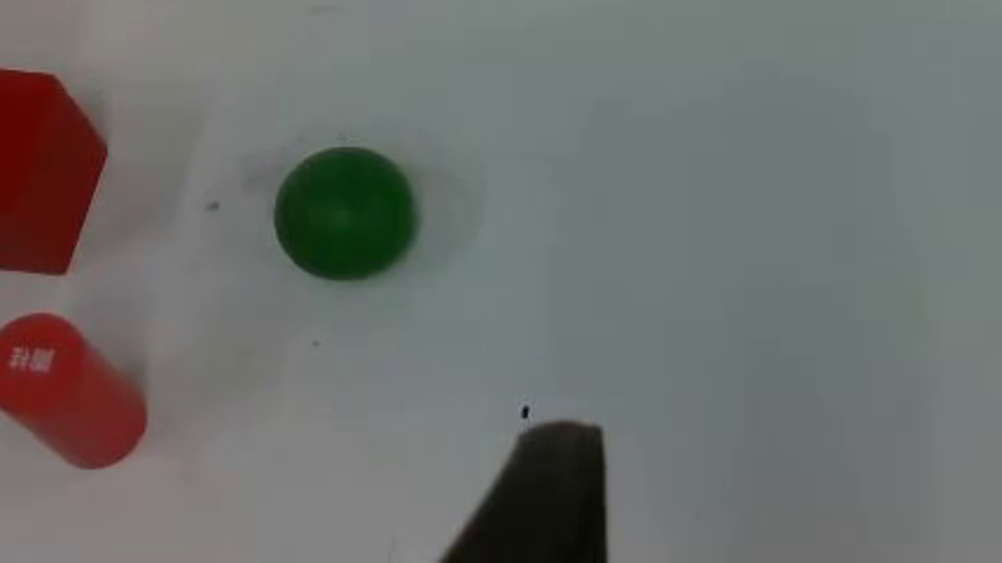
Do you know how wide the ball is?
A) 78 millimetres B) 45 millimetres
B

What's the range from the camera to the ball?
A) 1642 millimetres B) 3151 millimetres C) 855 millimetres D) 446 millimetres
D

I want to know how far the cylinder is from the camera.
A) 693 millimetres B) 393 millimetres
B

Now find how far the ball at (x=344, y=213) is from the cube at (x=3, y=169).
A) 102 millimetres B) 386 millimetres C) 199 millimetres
A

